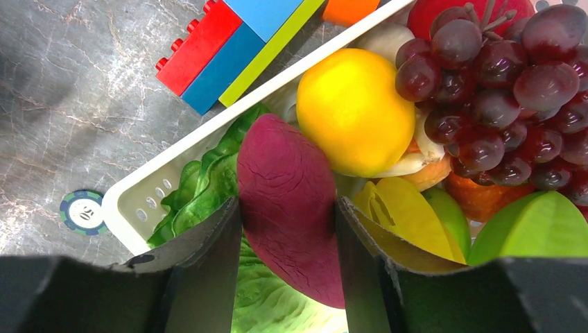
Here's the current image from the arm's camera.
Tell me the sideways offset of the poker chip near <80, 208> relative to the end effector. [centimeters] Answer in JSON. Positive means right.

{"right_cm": -16.9}

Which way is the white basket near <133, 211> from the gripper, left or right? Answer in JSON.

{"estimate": "left"}

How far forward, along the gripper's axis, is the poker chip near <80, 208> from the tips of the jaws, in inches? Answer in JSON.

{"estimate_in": 1.7}

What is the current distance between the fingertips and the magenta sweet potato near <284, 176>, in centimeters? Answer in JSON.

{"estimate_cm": 2.7}

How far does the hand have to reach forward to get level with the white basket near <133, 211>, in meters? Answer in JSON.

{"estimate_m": 0.007}

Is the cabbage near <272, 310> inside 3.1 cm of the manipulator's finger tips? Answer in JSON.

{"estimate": false}

